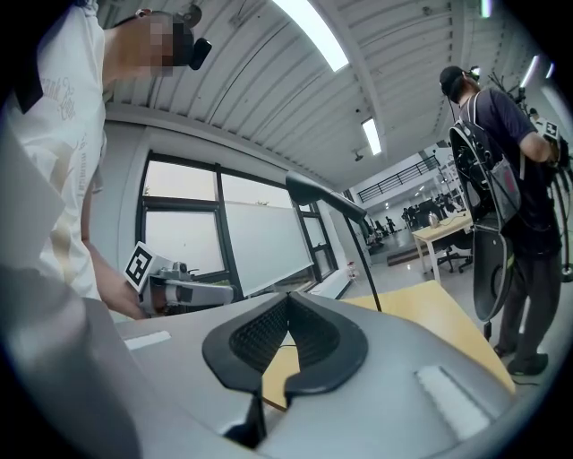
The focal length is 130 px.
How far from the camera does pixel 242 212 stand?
1862 mm

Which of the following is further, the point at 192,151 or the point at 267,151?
the point at 267,151

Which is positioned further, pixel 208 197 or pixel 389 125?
pixel 389 125

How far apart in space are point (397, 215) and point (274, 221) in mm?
5738

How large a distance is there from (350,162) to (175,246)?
3.915 m

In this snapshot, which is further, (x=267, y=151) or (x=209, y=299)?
(x=267, y=151)

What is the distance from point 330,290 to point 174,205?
101.47 inches

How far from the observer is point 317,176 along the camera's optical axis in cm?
345.0

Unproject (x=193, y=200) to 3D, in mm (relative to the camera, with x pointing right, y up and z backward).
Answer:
(-1087, 300, -1353)

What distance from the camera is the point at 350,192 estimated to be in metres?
6.038

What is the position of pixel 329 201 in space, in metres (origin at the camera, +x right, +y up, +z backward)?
(0.125, 0.078, -0.405)

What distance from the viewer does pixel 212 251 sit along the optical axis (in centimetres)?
136.8

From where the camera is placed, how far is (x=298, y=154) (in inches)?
97.72

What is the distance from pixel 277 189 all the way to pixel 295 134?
3.676 ft

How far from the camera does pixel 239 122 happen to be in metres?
1.494

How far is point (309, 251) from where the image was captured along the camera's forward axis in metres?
2.641

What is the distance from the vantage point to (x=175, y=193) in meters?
1.254

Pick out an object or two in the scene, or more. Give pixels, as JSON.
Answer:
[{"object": "shirt", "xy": [64, 89]}]
